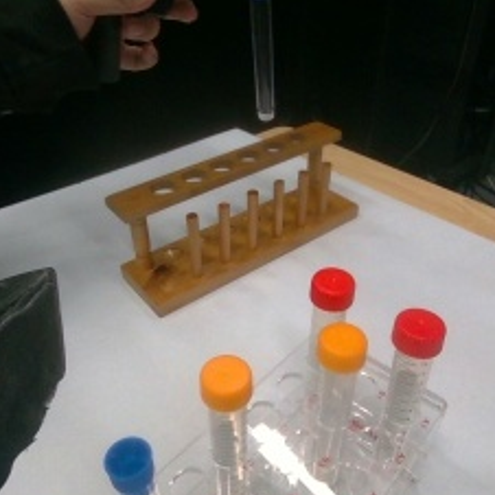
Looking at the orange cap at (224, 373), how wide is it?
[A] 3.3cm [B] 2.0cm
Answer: [B] 2.0cm
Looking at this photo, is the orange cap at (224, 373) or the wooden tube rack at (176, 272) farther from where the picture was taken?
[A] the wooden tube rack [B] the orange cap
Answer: [A] the wooden tube rack
